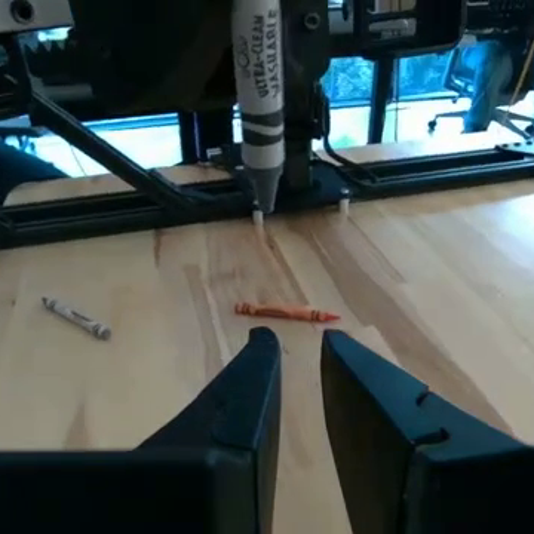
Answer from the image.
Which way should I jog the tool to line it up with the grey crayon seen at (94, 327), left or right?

Left.

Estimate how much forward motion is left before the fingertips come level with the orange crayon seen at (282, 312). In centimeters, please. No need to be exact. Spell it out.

Twenty-nine centimetres.

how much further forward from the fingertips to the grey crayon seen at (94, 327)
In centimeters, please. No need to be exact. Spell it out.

Twenty-seven centimetres.

